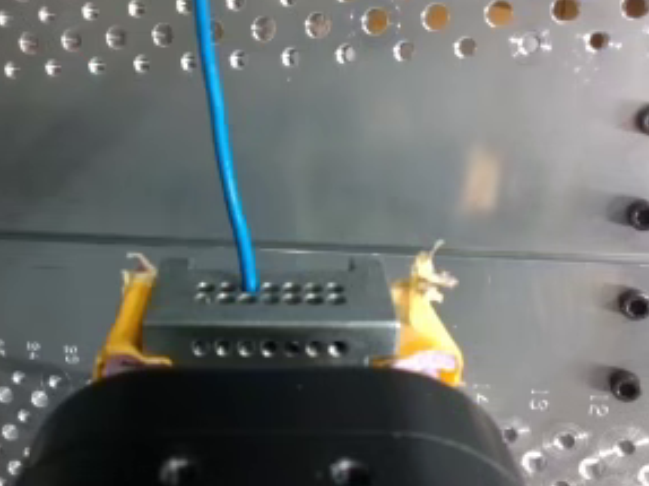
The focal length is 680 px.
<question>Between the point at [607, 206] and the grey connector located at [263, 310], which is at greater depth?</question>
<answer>The point at [607, 206] is more distant.</answer>
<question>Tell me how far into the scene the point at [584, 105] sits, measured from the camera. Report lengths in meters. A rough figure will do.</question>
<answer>0.23 meters.</answer>
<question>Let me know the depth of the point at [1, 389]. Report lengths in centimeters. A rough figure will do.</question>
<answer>Its depth is about 32 centimeters.</answer>
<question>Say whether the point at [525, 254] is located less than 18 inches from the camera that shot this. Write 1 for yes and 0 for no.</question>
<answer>1</answer>
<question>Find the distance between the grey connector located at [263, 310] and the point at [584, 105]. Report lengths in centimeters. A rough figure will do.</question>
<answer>roughly 16 centimeters</answer>
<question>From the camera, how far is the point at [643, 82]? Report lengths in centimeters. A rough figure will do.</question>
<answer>About 22 centimeters.</answer>
